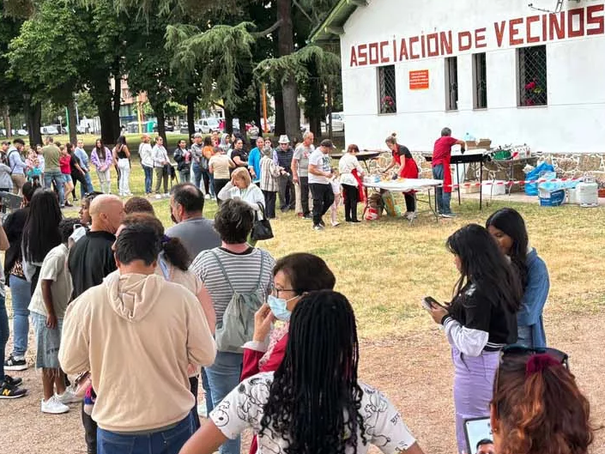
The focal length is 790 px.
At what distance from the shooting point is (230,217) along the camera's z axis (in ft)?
14.1

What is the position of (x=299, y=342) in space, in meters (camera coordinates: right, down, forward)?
(-0.01, 0.35, 2.43)

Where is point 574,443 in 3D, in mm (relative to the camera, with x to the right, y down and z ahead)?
(624, 496, 1803)

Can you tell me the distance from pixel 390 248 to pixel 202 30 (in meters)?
20.4

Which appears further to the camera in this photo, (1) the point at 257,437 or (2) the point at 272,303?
(2) the point at 272,303

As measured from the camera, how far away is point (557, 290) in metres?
9.06

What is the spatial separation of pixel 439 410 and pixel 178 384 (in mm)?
2815

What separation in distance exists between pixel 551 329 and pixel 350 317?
5.63m

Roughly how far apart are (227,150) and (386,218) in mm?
4768

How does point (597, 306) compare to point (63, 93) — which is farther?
point (63, 93)

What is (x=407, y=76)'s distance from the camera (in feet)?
68.9

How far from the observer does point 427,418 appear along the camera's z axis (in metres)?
5.63

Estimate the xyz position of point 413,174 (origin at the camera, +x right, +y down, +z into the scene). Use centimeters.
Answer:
(213, -100, 1514)

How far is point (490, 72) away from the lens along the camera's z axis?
18650mm

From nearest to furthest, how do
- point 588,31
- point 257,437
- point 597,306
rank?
point 257,437 < point 597,306 < point 588,31

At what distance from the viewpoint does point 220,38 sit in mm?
26477

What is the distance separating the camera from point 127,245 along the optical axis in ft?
11.2

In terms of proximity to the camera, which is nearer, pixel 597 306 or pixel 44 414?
pixel 44 414

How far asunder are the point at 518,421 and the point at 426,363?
520cm

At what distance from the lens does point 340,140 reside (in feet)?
126

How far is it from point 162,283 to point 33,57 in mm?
33156

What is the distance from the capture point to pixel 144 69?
1344 inches

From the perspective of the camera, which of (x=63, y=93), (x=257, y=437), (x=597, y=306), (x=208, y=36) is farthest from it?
(x=63, y=93)
